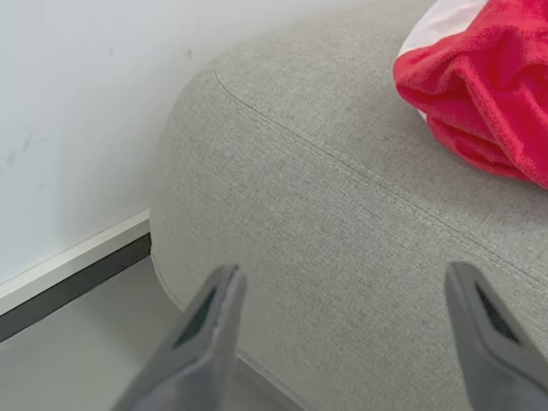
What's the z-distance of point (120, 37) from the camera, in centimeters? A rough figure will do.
48 centimeters
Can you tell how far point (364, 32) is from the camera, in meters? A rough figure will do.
0.43 meters
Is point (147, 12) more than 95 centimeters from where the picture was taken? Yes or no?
no
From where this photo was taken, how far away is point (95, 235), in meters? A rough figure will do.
0.59 meters
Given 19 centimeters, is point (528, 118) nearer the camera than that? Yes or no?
no
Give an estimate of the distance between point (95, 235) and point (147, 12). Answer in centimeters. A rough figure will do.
25 centimeters
